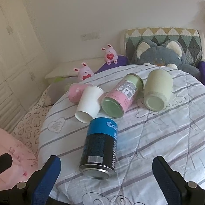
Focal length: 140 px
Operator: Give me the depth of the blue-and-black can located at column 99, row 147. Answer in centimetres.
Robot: Its depth is about 23.5 centimetres.
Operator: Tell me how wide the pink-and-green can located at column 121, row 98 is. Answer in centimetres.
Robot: Looks like 6.0 centimetres.
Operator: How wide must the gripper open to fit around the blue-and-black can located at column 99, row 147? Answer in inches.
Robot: Maybe 2.3 inches.
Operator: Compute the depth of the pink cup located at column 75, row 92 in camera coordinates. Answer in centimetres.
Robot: About 42.1 centimetres.
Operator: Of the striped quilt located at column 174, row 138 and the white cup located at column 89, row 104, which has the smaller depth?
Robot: The closer one is the striped quilt.
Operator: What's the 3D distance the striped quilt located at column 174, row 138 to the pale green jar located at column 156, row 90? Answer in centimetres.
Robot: I get 12.1 centimetres.
